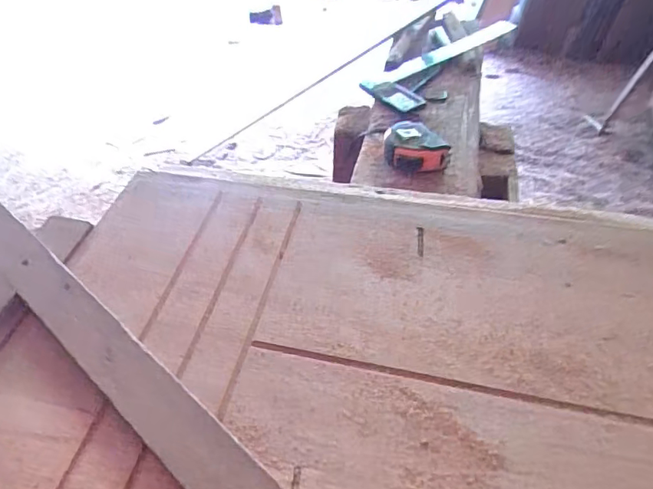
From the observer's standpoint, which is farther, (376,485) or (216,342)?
(216,342)

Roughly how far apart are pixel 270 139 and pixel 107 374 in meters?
1.51

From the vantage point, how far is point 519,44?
1723mm

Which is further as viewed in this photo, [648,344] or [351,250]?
[351,250]

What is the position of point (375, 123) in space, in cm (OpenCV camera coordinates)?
(6.8, -17.2, 72.7)

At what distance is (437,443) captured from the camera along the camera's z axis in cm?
38.8

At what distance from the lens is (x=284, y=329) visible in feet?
1.51

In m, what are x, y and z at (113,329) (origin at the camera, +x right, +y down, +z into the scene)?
(-0.189, 0.076, 0.435)

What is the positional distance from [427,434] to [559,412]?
0.10m

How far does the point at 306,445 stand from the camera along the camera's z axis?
1.266 ft

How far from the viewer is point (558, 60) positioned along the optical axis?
1.75 metres

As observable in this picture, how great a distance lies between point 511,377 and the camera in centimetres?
42.6

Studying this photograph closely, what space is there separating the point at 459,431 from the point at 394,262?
172 mm

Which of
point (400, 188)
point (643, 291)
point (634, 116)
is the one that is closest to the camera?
point (643, 291)

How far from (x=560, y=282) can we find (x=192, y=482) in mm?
360

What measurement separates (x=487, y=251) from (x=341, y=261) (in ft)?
0.47

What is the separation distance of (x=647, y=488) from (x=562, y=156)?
56.55 inches

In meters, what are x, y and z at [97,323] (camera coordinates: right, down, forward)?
(-0.204, 0.070, 0.438)

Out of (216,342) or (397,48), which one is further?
(397,48)

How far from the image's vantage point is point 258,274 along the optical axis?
50.6cm

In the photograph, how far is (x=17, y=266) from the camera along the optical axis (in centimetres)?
48.0

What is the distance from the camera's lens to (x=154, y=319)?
18.29 inches

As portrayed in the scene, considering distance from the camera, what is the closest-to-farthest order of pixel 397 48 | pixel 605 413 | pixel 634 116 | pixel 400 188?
1. pixel 605 413
2. pixel 400 188
3. pixel 397 48
4. pixel 634 116
